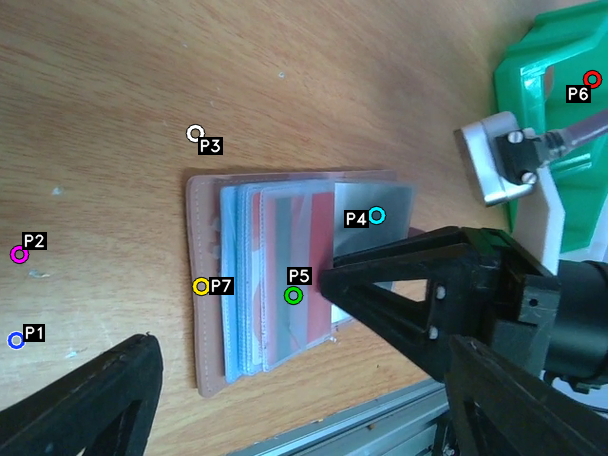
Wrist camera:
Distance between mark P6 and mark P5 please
18.4 in

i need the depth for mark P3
6.3 in

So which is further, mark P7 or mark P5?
mark P5

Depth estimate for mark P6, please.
17.0 in

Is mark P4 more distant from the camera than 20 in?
nope

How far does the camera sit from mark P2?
4.8 in

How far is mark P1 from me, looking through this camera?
4.9 in

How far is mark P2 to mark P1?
1.2 in

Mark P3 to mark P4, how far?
4.9 in

